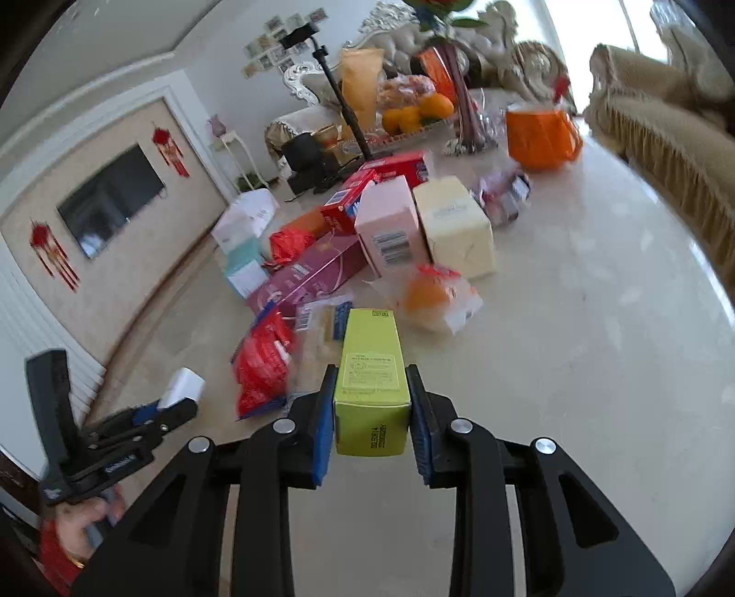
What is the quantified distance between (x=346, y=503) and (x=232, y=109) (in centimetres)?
384.9

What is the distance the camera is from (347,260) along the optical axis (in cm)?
26.5

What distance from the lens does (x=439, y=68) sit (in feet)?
1.551

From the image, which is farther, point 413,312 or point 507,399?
point 413,312

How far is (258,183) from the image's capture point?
3.283 metres

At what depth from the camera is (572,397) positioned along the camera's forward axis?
4.66 inches

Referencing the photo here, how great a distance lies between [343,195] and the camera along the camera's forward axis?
0.319 metres

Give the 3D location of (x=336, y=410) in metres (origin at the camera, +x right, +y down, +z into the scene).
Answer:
(-0.013, 0.039, 0.094)

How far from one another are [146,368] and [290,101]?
10.422 ft

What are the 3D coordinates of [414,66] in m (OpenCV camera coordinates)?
(0.259, -1.438, 1.265)

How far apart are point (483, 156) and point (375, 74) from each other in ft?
1.562

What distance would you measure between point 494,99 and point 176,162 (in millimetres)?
3456

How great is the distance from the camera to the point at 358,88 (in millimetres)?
562

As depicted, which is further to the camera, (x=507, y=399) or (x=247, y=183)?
(x=247, y=183)

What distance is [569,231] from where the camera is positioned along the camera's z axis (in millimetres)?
201

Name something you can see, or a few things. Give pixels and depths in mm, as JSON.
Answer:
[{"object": "yellow-green carton", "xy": [371, 381], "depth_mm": 103}, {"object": "red packet", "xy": [264, 363], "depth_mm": 187}]

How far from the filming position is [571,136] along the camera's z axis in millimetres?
229

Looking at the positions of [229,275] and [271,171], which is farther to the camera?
[271,171]
